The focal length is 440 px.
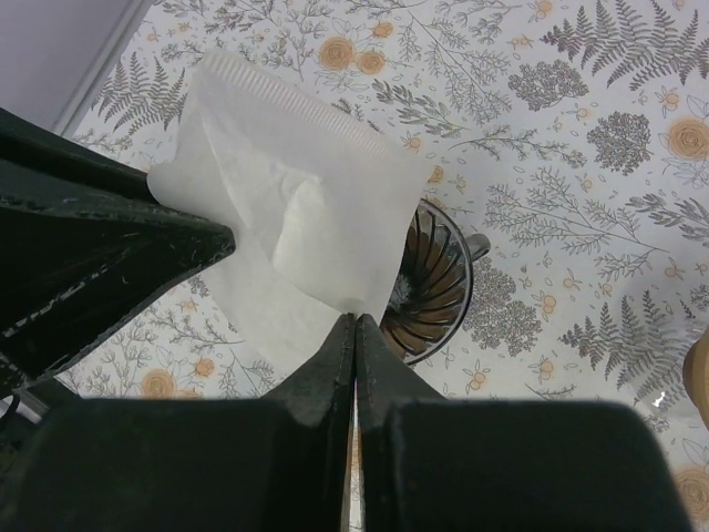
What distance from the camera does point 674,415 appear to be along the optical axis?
0.371 metres

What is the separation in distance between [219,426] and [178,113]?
1.753 ft

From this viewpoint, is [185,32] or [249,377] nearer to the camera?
[249,377]

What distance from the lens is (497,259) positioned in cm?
41.3

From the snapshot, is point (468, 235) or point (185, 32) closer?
point (468, 235)

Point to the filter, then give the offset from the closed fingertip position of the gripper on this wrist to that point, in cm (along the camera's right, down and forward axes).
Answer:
[294,211], offset (-1.8, -3.7, -1.8)

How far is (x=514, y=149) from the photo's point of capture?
1.395ft

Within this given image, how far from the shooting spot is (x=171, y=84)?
499 millimetres

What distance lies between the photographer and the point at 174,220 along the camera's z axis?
14.0cm

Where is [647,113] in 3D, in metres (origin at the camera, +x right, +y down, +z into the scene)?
(0.276, -0.150, 0.410)

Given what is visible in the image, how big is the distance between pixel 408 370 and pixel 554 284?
353 millimetres

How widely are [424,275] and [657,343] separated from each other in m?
0.236

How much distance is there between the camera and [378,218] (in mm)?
154

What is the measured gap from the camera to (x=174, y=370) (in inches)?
17.70

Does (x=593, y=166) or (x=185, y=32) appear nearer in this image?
(x=593, y=166)

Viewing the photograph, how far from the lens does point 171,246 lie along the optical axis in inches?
5.70

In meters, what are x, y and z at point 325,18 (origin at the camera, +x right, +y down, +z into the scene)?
(-0.038, -0.281, 0.479)

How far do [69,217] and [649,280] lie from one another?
0.438m
